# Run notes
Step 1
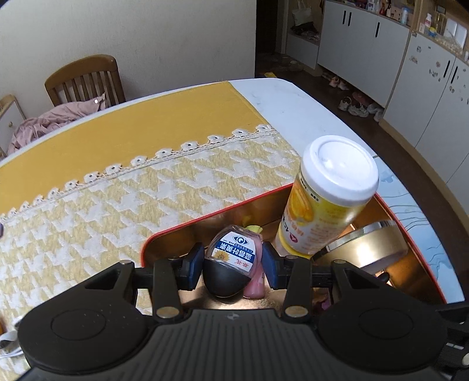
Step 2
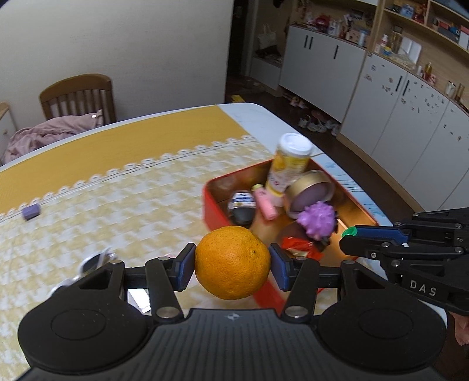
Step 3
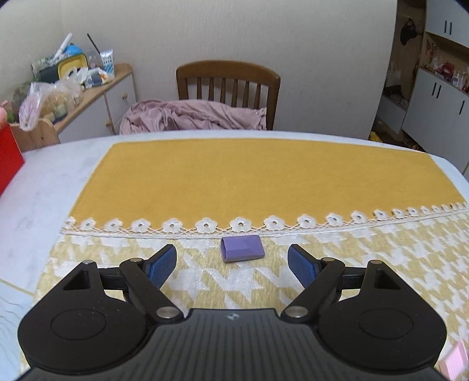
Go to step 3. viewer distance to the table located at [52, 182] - 10.8 inches
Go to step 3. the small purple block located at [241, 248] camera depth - 7.5 inches
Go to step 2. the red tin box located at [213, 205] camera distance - 9.9 inches
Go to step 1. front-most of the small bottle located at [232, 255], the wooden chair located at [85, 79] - the small bottle
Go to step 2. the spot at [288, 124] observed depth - 82.3 inches
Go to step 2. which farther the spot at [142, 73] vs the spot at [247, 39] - the spot at [247, 39]
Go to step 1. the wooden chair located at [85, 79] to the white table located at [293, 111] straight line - 37.1 inches
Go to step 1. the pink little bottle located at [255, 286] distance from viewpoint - 5.6 inches
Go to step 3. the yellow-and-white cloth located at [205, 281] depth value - 7.0 inches
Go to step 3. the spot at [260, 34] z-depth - 29.4 inches
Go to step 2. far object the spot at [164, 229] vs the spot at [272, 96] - the spot at [272, 96]
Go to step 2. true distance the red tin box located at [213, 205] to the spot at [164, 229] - 3.6 inches
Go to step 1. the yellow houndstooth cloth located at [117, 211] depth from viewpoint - 8.7 inches
